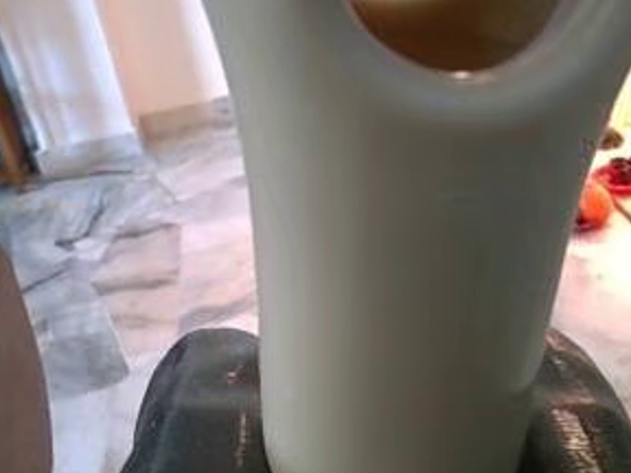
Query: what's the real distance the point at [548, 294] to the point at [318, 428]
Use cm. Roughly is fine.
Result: 2 centimeters.
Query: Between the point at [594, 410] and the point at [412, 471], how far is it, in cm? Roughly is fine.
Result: 2 centimeters.
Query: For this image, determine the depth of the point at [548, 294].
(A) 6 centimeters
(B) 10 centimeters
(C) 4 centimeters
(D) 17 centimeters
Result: (A)
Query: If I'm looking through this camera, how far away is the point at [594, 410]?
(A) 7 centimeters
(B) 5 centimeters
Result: (A)
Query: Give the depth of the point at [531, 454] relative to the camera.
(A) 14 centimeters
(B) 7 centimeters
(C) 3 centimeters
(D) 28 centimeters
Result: (B)
